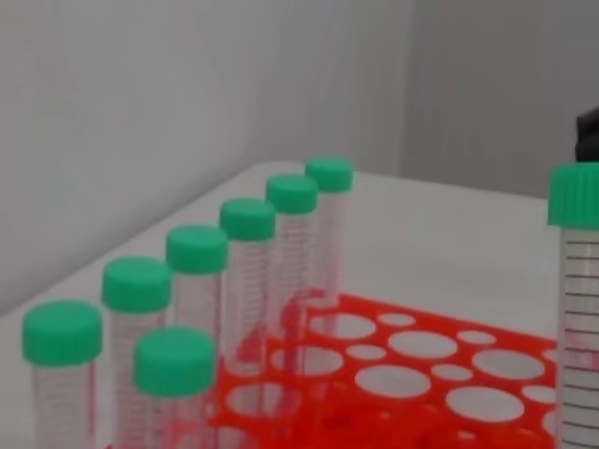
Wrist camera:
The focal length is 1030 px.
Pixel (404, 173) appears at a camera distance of 123.8cm.
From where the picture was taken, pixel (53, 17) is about 56.2cm away.
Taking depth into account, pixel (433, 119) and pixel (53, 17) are 70.8cm apart.
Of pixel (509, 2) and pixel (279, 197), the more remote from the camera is pixel (509, 2).
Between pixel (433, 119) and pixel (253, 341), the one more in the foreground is pixel (253, 341).
